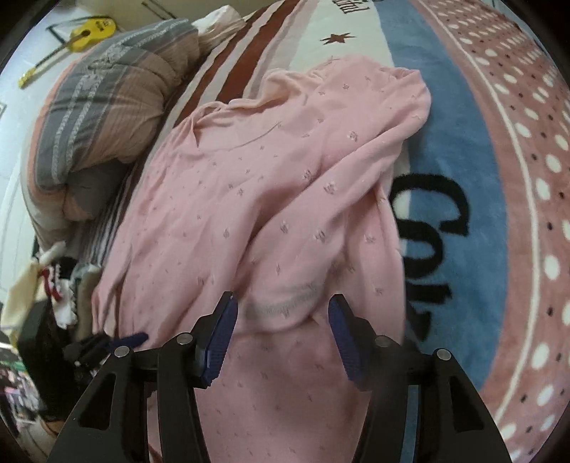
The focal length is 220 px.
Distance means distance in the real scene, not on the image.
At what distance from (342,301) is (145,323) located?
248 mm

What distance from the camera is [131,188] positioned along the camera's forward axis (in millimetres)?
437

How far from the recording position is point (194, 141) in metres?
0.274

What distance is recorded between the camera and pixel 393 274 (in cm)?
10.5

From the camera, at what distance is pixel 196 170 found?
251mm

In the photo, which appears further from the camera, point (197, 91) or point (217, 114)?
point (197, 91)

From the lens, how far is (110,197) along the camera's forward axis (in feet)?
1.608

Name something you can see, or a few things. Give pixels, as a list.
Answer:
- bed (463,150)

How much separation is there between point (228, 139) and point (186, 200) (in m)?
0.089

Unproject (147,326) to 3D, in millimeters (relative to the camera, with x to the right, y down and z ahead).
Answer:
(-166, 105, 224)

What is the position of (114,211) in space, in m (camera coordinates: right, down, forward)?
(-0.459, -0.087, 0.480)

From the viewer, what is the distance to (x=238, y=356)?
0.152m

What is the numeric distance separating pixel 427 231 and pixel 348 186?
6.1cm

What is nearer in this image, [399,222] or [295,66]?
[399,222]

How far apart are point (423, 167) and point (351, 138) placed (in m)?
0.058

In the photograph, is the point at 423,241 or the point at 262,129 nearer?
the point at 423,241

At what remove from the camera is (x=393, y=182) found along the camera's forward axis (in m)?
0.139

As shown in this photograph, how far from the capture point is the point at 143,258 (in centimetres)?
25.5
